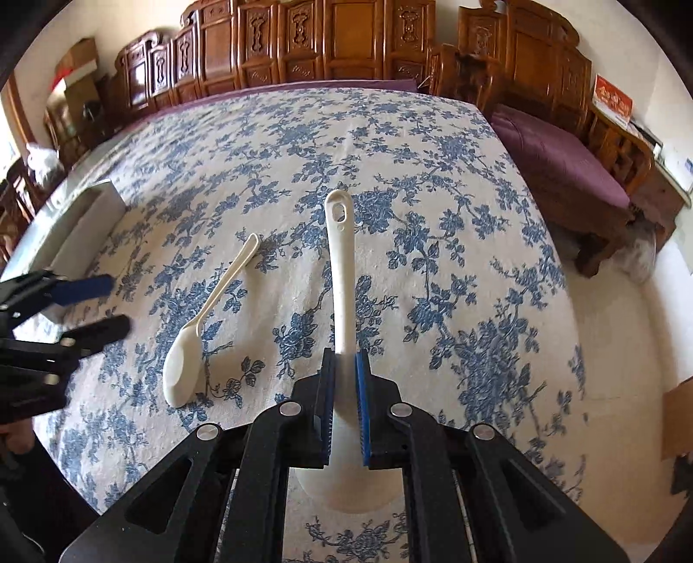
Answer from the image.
Question: Which is more close to camera, point (362, 260) or point (310, 486)?
Answer: Point (310, 486).

Question: Can you tell me which is farther away, point (436, 153) or point (521, 149)?
Answer: Point (521, 149).

Question: depth from camera for point (308, 429)
Answer: Approximately 73 mm.

Question: depth from camera for point (445, 369)
Answer: Approximately 160 mm.

Question: Give the depth of point (497, 216) relative to the camera.
Answer: Approximately 236 mm.

